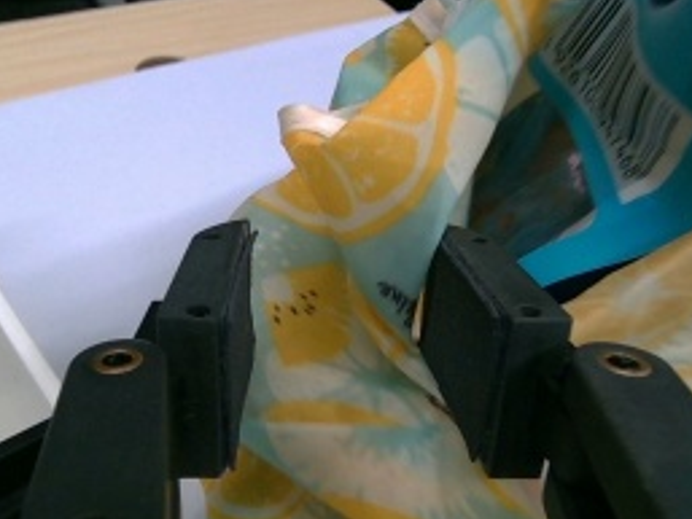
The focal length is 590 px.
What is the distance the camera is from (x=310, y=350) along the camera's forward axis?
0.387ft

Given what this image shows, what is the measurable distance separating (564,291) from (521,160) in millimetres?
50

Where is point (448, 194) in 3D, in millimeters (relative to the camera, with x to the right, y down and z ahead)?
(17, -11, 101)

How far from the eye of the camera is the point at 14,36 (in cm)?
34.4

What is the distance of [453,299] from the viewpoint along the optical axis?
0.307 ft

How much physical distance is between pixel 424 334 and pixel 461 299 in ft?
0.056

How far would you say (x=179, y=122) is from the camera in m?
0.317

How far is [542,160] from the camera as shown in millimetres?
151

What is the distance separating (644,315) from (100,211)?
23.0 centimetres

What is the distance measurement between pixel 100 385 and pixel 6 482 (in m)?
0.016

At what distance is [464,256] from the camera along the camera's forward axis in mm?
95

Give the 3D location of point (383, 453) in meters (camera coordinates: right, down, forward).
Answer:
(0.007, 0.039, 0.118)

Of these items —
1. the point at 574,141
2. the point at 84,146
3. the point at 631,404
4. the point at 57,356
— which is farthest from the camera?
the point at 84,146

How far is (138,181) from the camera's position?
11.06 inches

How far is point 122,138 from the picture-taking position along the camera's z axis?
0.295m

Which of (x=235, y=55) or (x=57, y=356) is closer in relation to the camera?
(x=57, y=356)

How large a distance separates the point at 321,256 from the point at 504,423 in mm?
54

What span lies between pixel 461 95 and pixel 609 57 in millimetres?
50

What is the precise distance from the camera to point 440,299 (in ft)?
0.326

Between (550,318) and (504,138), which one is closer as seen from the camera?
(550,318)

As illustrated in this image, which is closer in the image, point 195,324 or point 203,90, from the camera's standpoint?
point 195,324

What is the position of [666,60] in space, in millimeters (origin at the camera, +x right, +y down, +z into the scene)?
(61, -38, 118)

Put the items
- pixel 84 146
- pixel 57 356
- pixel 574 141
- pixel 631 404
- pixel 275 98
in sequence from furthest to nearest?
pixel 275 98
pixel 84 146
pixel 57 356
pixel 574 141
pixel 631 404
